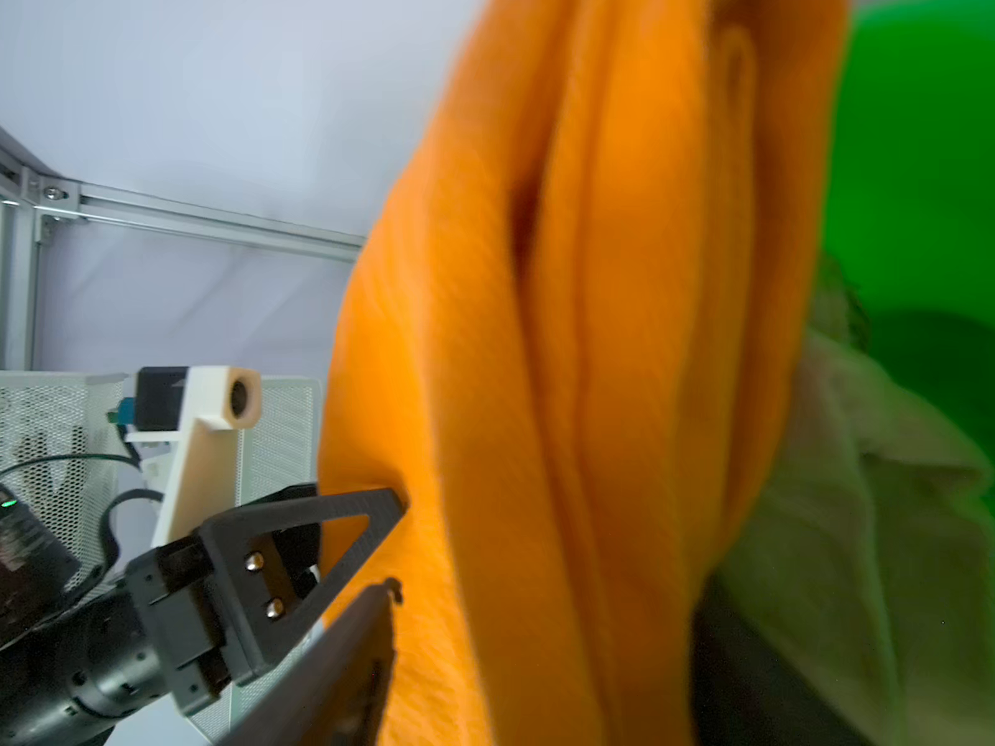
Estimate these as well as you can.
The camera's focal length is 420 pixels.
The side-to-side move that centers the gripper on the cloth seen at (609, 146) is 1.1cm to the right.
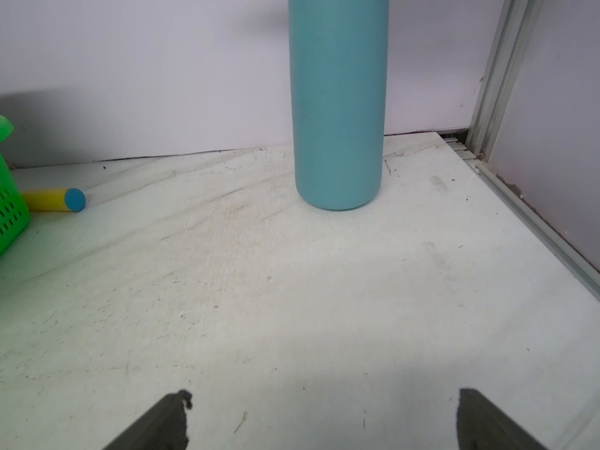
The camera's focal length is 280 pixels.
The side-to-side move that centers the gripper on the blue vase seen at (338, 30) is 1.3cm to the right.
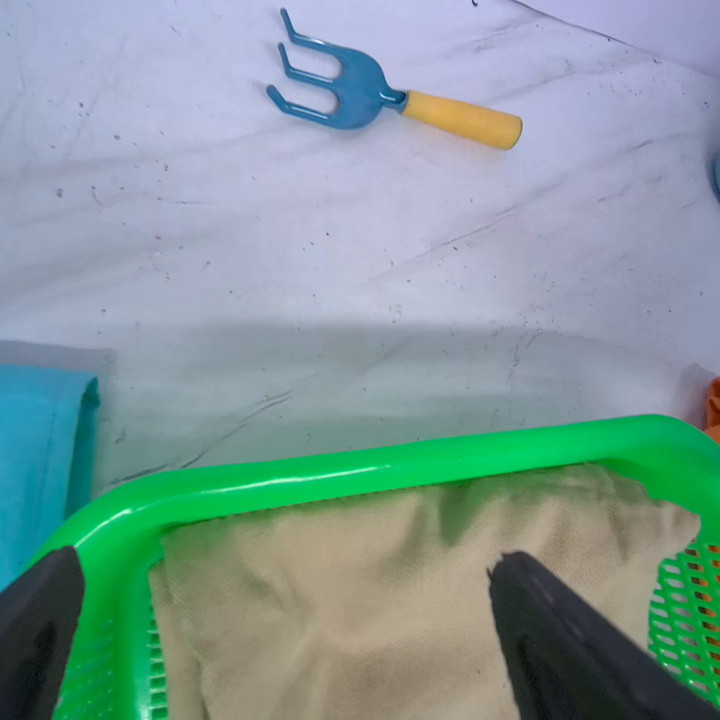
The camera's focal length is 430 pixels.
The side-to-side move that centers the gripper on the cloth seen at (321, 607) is 1.2cm to the right.
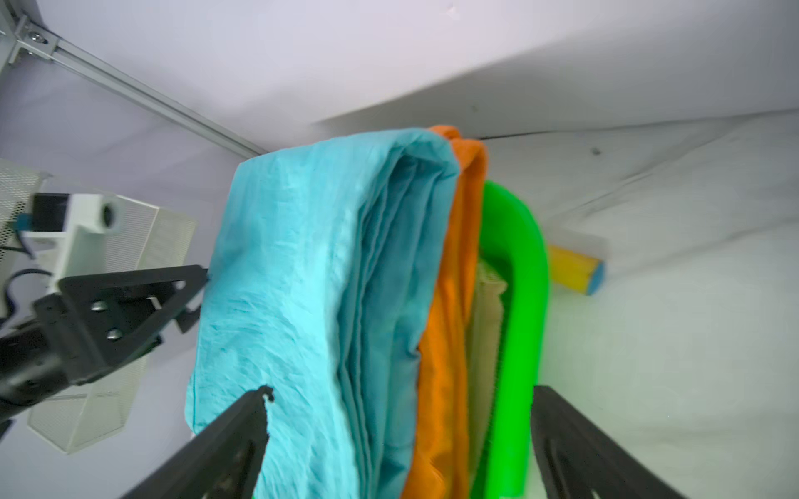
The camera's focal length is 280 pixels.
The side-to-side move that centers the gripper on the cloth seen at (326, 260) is 3.6cm to the left.
